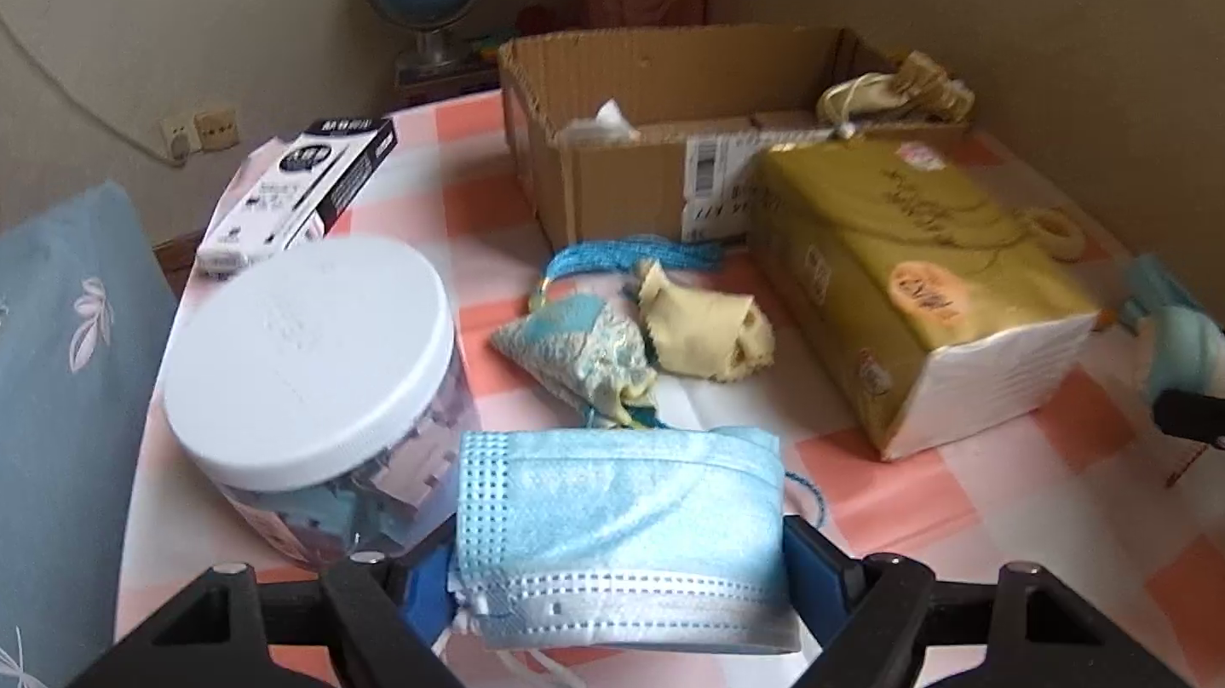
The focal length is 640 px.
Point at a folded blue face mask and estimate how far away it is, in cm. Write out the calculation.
Location: (619, 527)
Edges: (455, 541), (782, 541)
Size in pixels = 782 - 455 = 327 px
Real size ≈ 6.6 cm
Depth = focal length × real size / size in pixels = 640 × 6.6 / 327 = 12.9 cm
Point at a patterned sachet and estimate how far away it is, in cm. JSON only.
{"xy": [586, 355], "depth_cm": 22.5}
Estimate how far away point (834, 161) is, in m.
0.251
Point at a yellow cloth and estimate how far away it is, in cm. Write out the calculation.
Location: (704, 333)
Edges: (683, 376), (713, 290)
Size in pixels = √((713 - 683)² + (376 - 290)²) = 91 px
Real size ≈ 3.5 cm
Depth = focal length × real size / size in pixels = 640 × 3.5 / 91 = 24.6 cm
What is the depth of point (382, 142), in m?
0.374
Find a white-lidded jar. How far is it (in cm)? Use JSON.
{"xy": [312, 381], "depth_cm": 16.1}
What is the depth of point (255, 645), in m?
0.068
